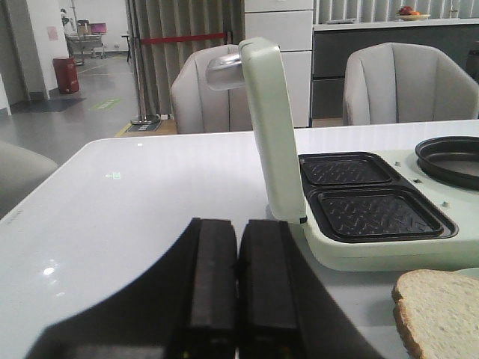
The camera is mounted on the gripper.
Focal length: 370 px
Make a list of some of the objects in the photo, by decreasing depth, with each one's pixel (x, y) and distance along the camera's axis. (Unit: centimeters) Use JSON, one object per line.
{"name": "beige upholstered chair", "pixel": [197, 108], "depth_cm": 159.4}
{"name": "beige upholstered chair", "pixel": [387, 82], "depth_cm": 138.7}
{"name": "beige upholstered chair", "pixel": [22, 170], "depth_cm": 69.3}
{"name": "black frying pan", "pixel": [453, 160], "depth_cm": 55.1}
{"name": "bread slice", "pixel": [436, 313], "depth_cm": 29.5}

